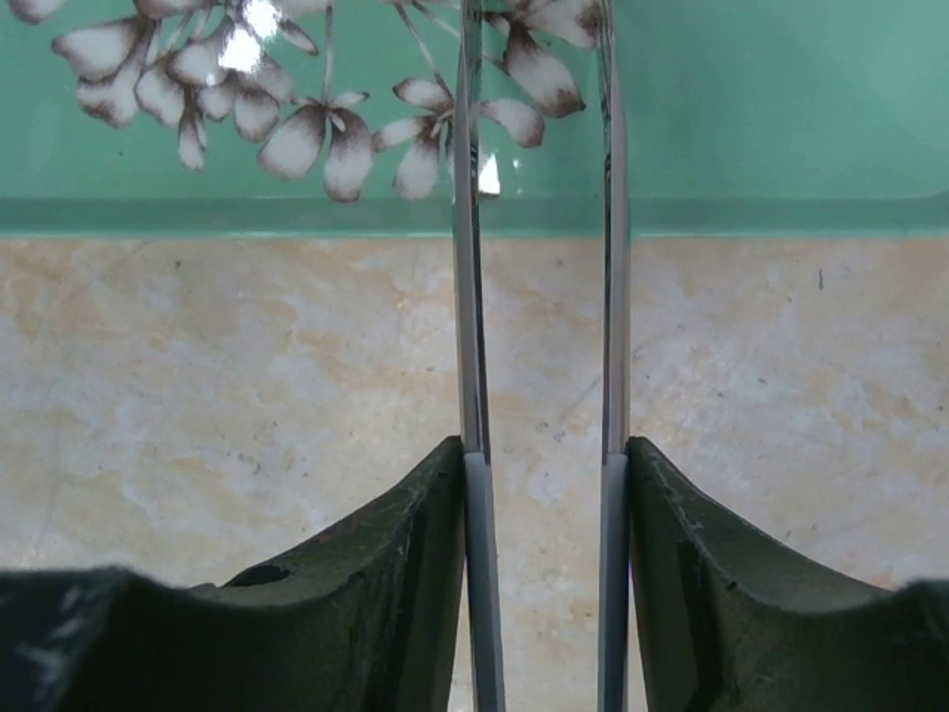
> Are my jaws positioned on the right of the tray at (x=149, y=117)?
yep
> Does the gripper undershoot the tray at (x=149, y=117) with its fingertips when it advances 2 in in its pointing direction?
yep
